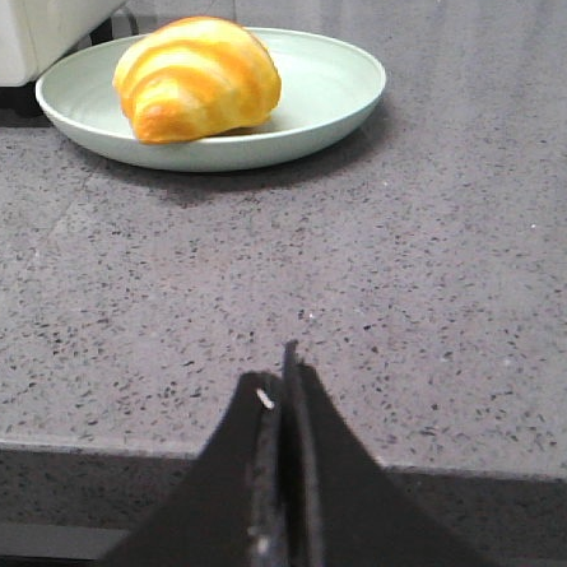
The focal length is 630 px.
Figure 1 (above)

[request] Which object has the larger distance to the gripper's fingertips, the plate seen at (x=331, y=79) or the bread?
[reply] the plate
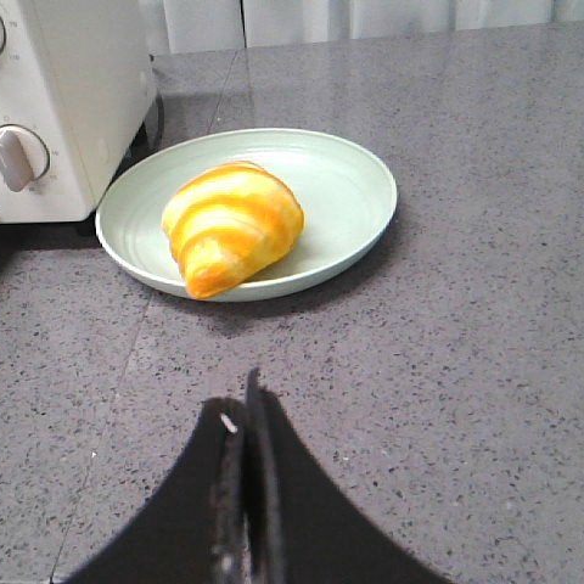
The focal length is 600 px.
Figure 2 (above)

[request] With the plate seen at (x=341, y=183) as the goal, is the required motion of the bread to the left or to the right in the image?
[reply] right
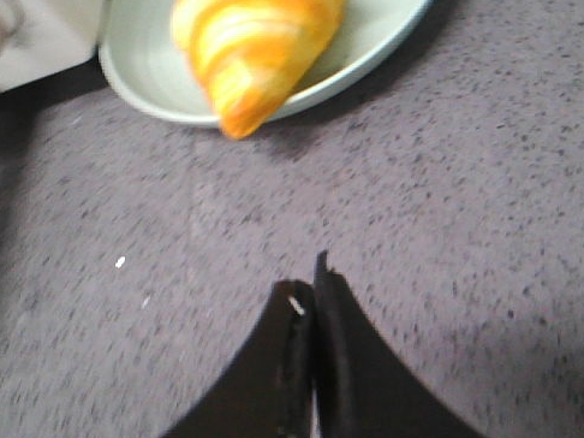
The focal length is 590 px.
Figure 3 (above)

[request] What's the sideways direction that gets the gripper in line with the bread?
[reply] left
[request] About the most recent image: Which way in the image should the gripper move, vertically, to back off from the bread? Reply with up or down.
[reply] down
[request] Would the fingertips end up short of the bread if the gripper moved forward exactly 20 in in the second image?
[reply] no
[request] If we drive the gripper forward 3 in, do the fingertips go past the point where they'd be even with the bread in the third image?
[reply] no
